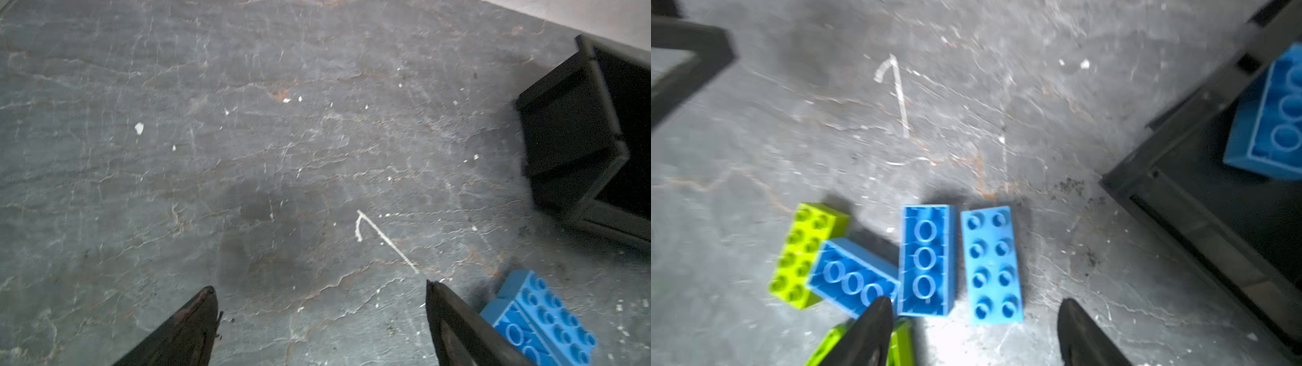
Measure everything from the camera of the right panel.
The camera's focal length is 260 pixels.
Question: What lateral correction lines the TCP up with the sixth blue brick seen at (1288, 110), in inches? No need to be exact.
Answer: 7 in right or so.

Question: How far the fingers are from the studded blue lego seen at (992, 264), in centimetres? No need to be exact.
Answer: My estimate: 7 cm.

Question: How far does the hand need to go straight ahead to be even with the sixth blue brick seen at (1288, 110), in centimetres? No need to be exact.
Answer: I'd say 7 cm.

